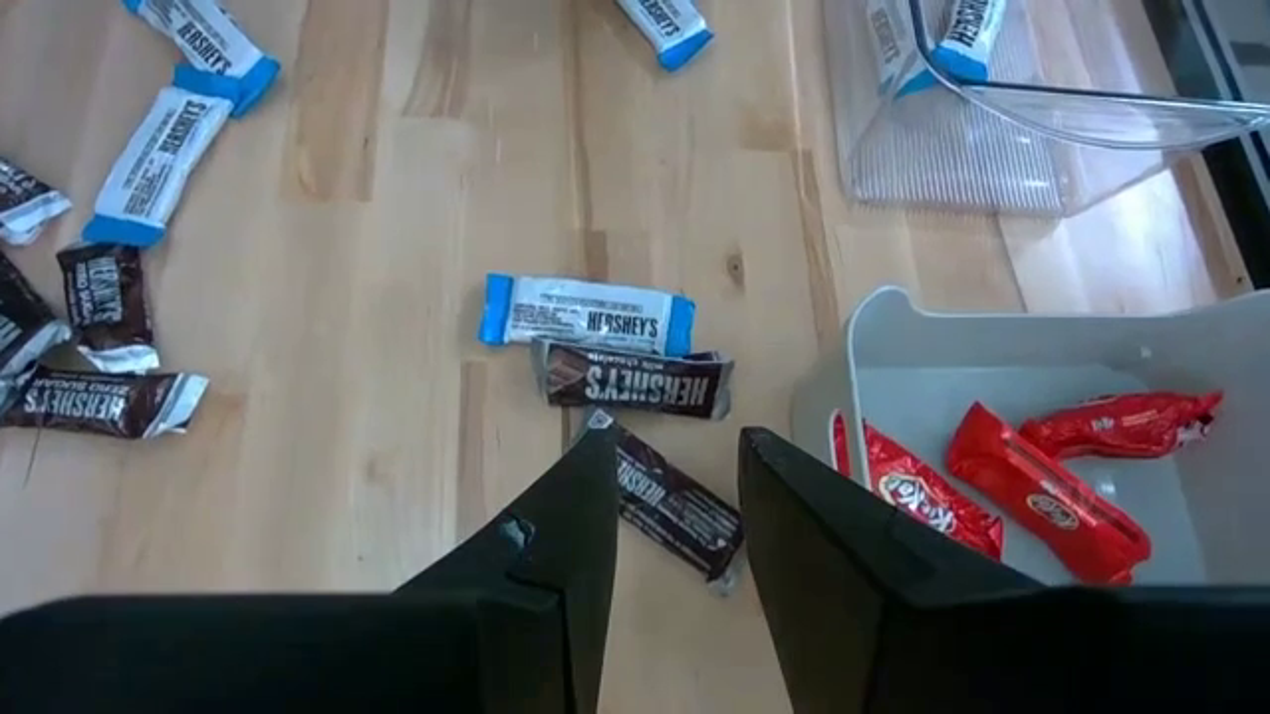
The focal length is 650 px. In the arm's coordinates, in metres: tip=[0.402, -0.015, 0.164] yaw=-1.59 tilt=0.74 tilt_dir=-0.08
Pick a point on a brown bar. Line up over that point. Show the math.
Brown bar: pixel (675, 510)
Going straight down, the gripper lands at: (636, 550)
Gap right in the picture ~ 0.016 m
Gap up in the picture ~ 0.015 m
Picture right, in the arm's axes = (cos(yaw), sin(yaw)) = (cos(-1.59), sin(-1.59)) = (-0.019, -1.000)
Picture up, in the arm's axes = (-sin(yaw), cos(yaw)) = (1.000, -0.019)
Move = gap right * picture right + gap up * picture up = 0.016 * (-0.019, -1.000) + 0.015 * (1.000, -0.019) = (0.015, -0.016) m
Target = tip + move = (0.402, -0.015) + (0.015, -0.016) = (0.417, -0.031) m
Distance to move = sqrt(0.015**2 + (-0.016)**2) = 0.022 m
Lined up before the move (within 0.02 m)? 0.022 >= 0.02, so no
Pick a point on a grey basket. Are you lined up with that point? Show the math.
Grey basket: pixel (1032, 429)
Going straight down, the gripper lands at: (636, 550)
Gap right in the picture ~ 0.169 m
Gap up in the picture ~ 0.049 m
Picture right, in the arm's axes = (cos(yaw), sin(yaw)) = (cos(-1.59), sin(-1.59)) = (-0.019, -1.000)
Picture up, in the arm's axes = (-sin(yaw), cos(yaw)) = (1.000, -0.019)
Move = gap right * picture right + gap up * picture up = 0.169 * (-0.019, -1.000) + 0.049 * (1.000, -0.019) = (0.046, -0.170) m
Target = tip + move = (0.402, -0.015) + (0.046, -0.170) = (0.448, -0.185) m
Distance to move = sqrt(0.046**2 + (-0.170)**2) = 0.176 m
Lined up (within 0.02 m)? 0.176 >= 0.02, so no
